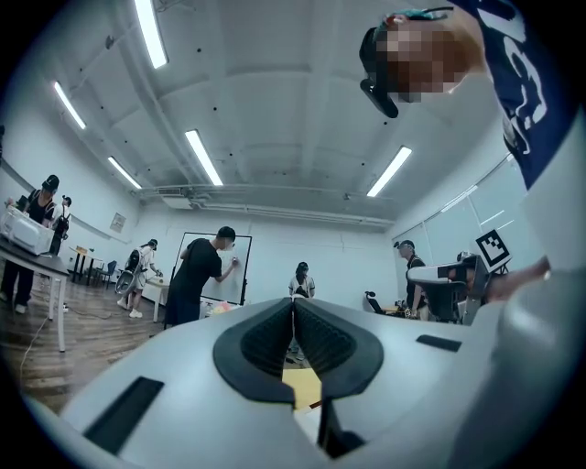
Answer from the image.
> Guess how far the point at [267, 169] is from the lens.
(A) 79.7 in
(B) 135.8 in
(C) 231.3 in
(B) 135.8 in
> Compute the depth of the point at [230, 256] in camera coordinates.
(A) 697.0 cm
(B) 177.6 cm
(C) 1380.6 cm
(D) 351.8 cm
(B) 177.6 cm
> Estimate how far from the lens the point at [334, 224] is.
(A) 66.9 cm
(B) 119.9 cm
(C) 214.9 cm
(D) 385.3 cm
(D) 385.3 cm
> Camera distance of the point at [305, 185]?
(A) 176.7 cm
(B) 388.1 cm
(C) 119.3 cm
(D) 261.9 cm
(B) 388.1 cm
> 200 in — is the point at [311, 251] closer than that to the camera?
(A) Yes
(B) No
(A) Yes
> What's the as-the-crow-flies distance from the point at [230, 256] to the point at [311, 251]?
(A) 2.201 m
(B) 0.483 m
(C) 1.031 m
(A) 2.201 m
